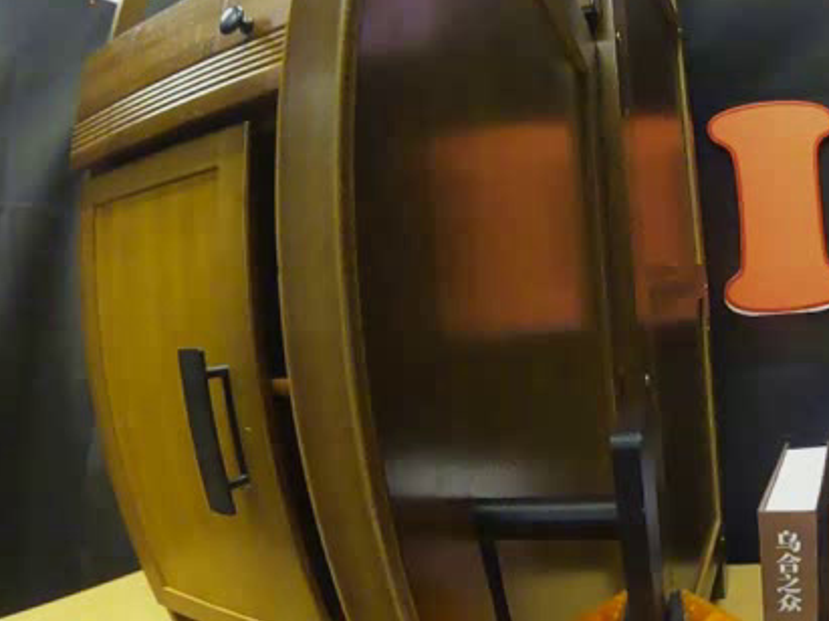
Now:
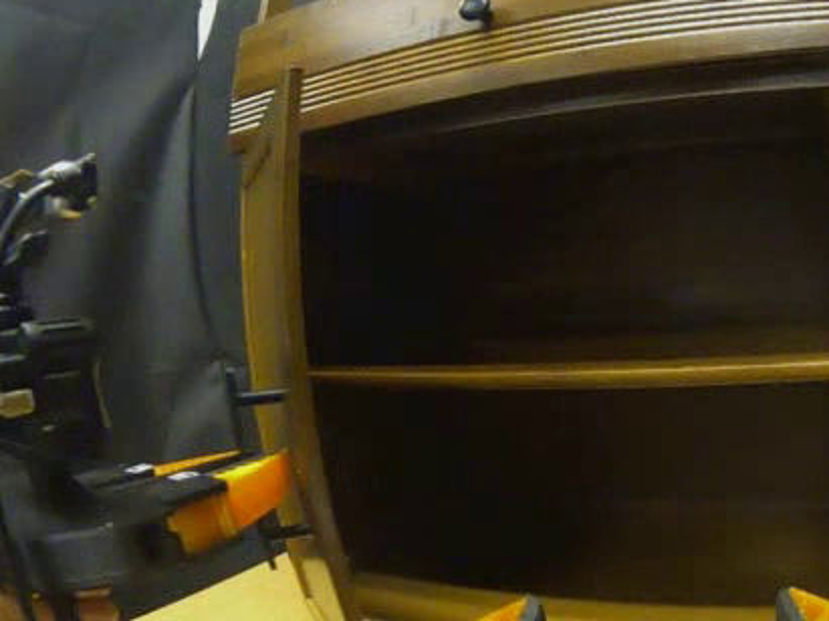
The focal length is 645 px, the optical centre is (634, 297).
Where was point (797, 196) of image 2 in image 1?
hidden
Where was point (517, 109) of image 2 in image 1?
[275, 116]
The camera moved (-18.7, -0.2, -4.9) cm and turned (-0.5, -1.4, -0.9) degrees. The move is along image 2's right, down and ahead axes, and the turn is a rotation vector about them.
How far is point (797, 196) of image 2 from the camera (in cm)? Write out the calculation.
Same point in image 1: hidden, so can't triangulate
Depth ≈ 84.9 cm
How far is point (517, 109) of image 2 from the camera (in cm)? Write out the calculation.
Same point in image 1: (275, 116)
Lens distortion: too large to triangulate
Depth ≈ 51.4 cm
